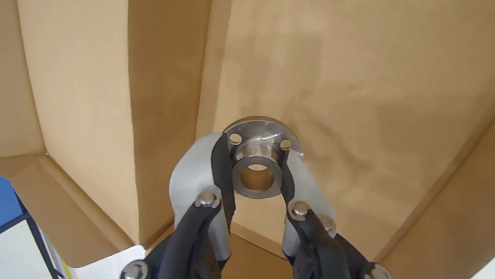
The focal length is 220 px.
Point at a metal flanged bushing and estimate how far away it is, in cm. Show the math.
Pixel: (259, 143)
Edges: (259, 117), (272, 196)
Apparent size = √((272 − 259)² + (196 − 117)²) = 80 px
Real size ≈ 4.8 cm
Distance = focal length × real size ÷ apparent size = 220 × 4.8 ÷ 80 = 13.2 cm
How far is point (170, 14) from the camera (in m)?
0.132
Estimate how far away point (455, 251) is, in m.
0.122
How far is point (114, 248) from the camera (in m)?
0.190
